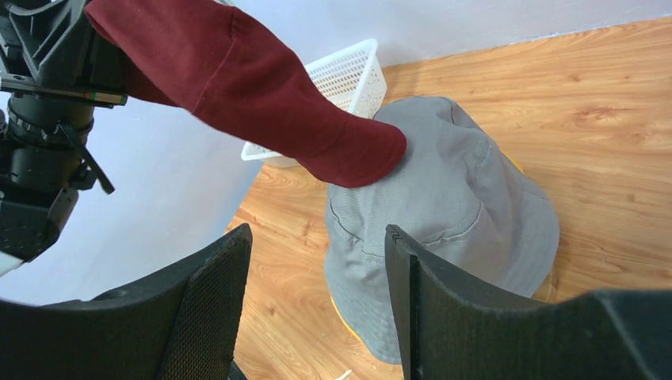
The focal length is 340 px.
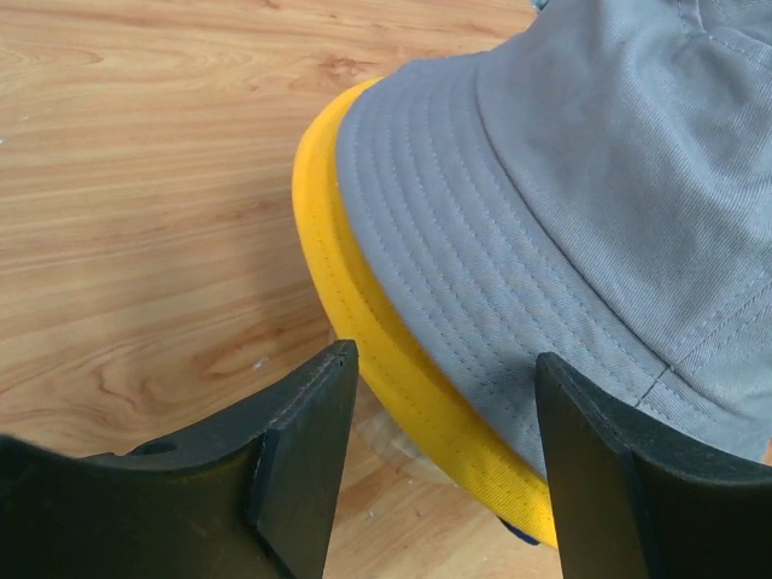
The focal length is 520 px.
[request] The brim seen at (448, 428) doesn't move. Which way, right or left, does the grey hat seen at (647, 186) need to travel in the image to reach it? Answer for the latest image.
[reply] left
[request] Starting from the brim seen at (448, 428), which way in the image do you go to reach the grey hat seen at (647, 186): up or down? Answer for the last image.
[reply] up
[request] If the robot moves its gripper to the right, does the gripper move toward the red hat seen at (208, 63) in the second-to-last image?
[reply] No.
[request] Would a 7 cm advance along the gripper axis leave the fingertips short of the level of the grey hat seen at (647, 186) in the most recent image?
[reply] No.
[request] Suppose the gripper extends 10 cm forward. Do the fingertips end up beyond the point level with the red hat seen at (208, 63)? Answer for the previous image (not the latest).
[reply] Yes.
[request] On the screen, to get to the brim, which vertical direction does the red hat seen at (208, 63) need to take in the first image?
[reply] down
